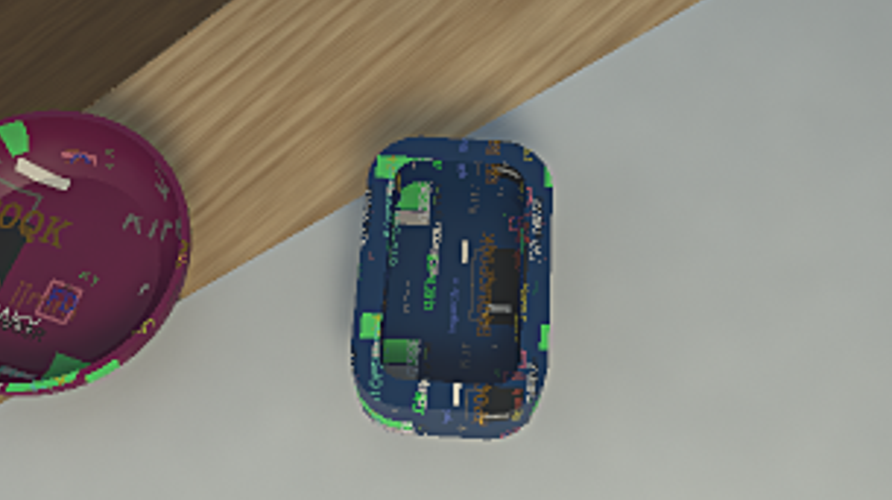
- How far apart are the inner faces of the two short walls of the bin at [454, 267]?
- 76 millimeters
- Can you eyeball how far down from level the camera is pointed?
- 67 deg
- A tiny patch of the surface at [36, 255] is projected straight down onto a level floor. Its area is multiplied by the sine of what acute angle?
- 90 deg
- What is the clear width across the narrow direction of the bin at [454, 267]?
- 44 millimeters
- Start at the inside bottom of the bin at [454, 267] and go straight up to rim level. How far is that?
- 23 millimeters
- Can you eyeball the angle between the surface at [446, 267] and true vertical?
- 90 deg
